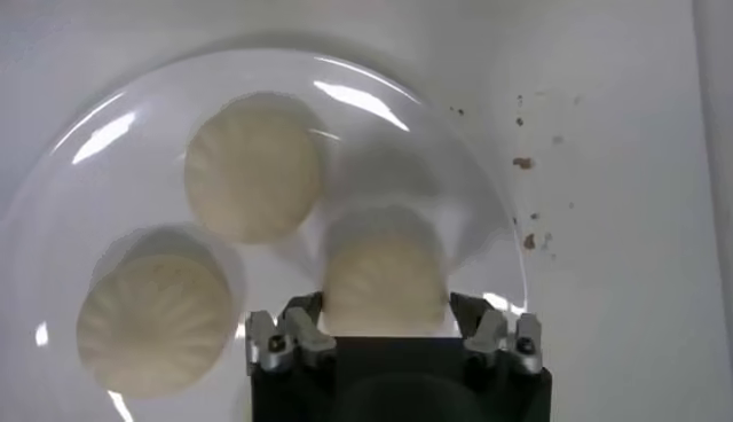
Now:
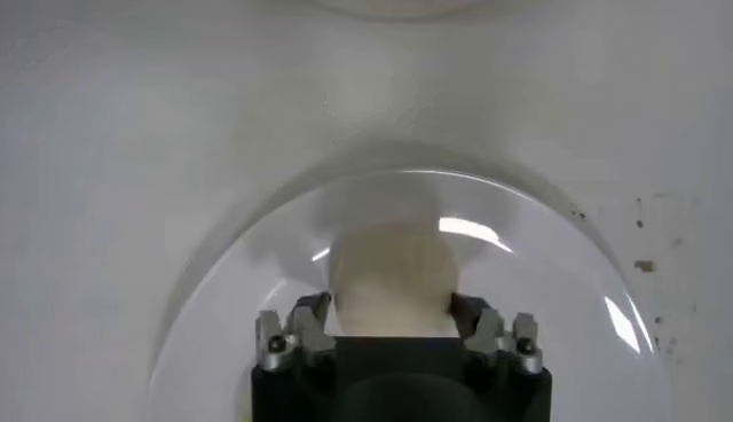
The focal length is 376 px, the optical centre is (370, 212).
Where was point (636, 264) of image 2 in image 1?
[515, 161]
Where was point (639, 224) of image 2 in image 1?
[519, 121]
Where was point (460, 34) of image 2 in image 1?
out of view
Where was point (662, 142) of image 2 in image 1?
[544, 40]
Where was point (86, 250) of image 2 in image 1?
out of view
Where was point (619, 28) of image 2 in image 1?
out of view
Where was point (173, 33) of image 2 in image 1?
out of view
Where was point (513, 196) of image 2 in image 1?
[373, 80]
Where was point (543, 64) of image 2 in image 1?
out of view
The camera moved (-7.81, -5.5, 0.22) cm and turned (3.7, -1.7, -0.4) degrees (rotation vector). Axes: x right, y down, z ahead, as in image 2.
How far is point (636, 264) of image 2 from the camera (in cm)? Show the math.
In image 1: (515, 161)
Lens distortion: small
Corrected for the turn = (515, 161) rotated by (-3.7, 1.7, 0.4) degrees = (527, 186)
Shift in x = 527 - 636 = -109 px
Pixels from centre = 527 - 370 = 157 px
Depth = (focal length · move right - pixels from centre · move ahead) / shift = (376 · (-7.81) - 157 · 0.22) / (-109) = (-2936.56 - 34.54) / (-109) = -2971.1 / (-109) = 27.3 cm
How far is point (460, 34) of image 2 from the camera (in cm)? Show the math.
In image 1: out of view, so can't triangulate
Depth ≈ 26.1 cm
